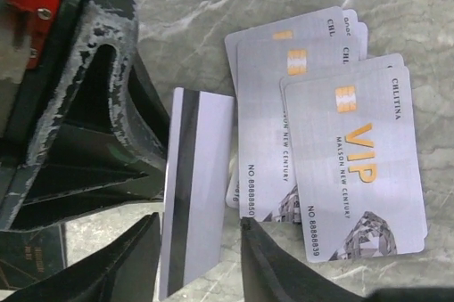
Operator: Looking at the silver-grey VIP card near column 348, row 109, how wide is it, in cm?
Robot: 5.4 centimetres
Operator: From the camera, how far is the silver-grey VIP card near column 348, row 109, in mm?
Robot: 175 millimetres
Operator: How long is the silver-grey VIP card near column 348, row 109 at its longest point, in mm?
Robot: 85 millimetres
